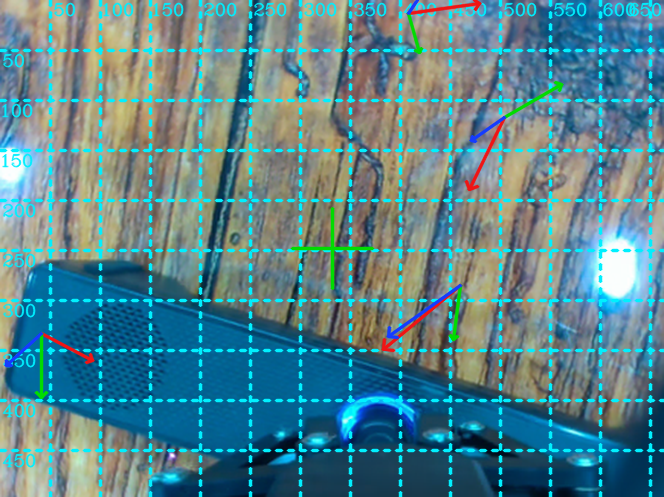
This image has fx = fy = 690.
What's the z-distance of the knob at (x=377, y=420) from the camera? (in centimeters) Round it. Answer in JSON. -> {"estimate_cm": 27}
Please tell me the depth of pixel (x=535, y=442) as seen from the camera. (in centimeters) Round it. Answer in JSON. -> {"estimate_cm": 26}
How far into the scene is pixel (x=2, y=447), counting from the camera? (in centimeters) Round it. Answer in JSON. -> {"estimate_cm": 38}
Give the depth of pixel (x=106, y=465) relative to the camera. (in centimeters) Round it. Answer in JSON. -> {"estimate_cm": 37}
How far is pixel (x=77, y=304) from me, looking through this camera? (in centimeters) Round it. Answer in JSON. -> {"estimate_cm": 29}
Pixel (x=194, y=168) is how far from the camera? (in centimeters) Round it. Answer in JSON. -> {"estimate_cm": 34}
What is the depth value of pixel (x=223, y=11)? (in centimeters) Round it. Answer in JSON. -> {"estimate_cm": 32}
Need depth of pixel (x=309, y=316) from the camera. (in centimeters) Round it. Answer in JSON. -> {"estimate_cm": 34}
